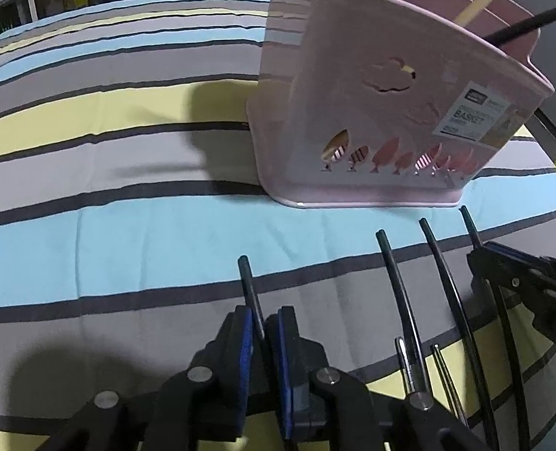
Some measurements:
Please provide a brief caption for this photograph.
Gripper and dark sticks on striped surface
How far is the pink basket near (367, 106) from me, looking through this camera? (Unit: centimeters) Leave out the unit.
11.1
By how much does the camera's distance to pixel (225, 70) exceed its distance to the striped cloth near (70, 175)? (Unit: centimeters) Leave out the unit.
7.2
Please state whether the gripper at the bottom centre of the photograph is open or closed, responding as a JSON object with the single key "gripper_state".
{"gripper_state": "open"}
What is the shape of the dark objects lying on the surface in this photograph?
They are long, thin and straight, like rods.
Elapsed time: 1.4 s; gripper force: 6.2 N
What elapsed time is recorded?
The recorded elapsed time is 1.4 s.
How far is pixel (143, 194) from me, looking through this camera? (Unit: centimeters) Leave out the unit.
13.8
